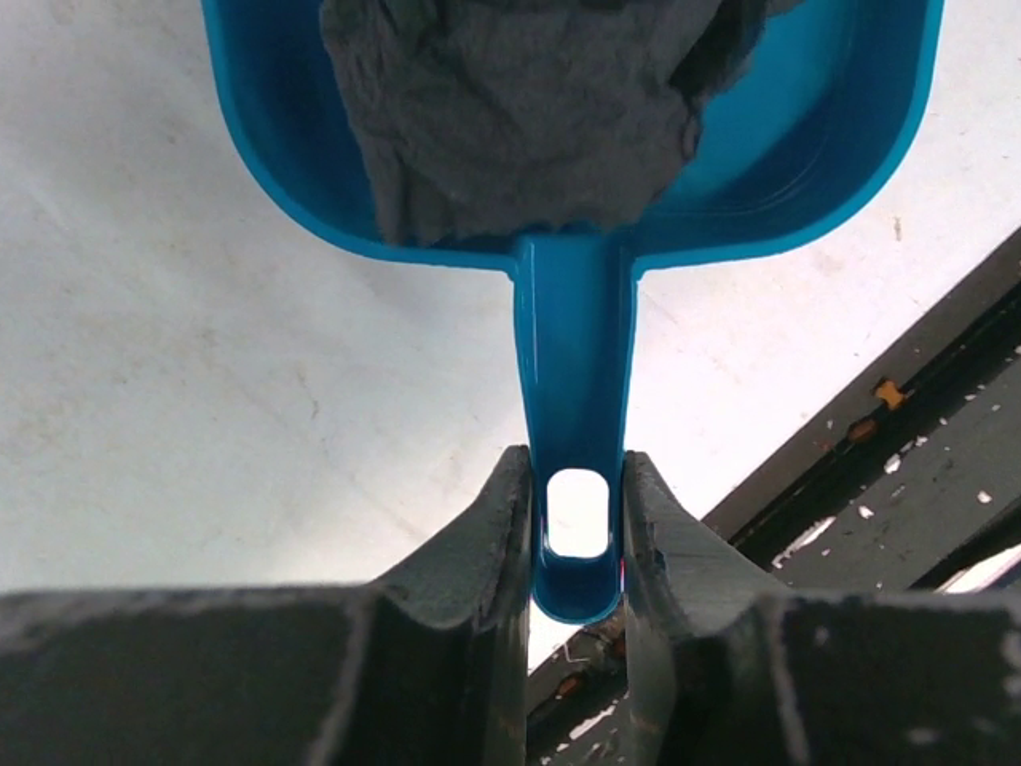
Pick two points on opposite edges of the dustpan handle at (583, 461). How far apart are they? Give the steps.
Physical span ≈ 7.6 cm
Edges: (571, 236), (593, 620)
Span in the image = sqrt((593 - 571)^2 + (620 - 236)^2) = 385 px
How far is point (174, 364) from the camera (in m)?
0.202
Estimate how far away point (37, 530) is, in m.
0.215
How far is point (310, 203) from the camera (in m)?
0.114
